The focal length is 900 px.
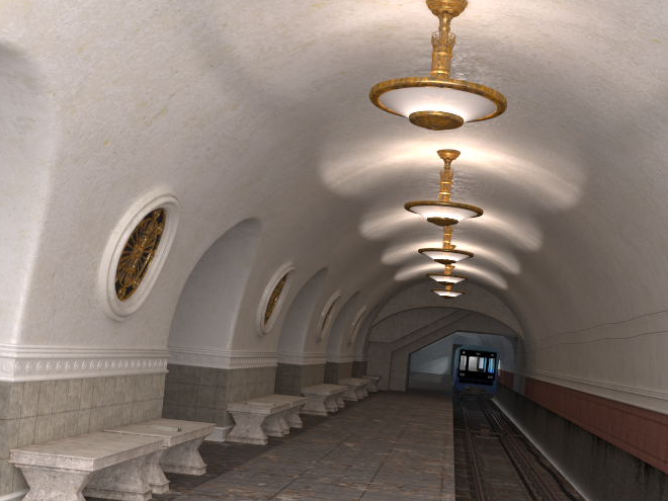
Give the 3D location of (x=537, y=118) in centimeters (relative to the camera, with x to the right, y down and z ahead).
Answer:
(205, -132, 902)

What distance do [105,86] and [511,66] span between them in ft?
11.7

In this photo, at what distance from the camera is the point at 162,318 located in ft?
30.2

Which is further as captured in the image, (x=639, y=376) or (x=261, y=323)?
(x=261, y=323)

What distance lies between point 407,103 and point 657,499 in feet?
23.1

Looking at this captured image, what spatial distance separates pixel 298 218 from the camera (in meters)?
12.3

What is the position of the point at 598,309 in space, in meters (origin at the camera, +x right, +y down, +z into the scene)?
(4.34, 0.96, 14.48)

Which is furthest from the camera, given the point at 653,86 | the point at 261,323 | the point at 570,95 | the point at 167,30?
the point at 261,323

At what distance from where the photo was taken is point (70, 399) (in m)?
7.18

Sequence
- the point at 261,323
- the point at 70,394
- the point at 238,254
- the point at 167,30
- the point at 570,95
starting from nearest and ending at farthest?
the point at 167,30
the point at 70,394
the point at 570,95
the point at 238,254
the point at 261,323

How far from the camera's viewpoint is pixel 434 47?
6593 mm

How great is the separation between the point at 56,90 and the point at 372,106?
14.0ft

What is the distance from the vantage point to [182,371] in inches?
481

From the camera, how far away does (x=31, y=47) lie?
16.6ft

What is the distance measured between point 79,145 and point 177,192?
2052mm

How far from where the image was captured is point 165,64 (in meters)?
6.29

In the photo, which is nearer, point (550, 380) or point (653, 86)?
point (653, 86)

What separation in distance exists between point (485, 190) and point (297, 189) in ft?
12.1

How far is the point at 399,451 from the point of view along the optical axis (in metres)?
12.6

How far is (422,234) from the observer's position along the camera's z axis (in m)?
19.0

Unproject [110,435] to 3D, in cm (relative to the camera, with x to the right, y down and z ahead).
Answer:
(-186, 155, 752)

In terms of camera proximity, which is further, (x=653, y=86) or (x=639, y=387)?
(x=639, y=387)

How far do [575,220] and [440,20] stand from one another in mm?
6182
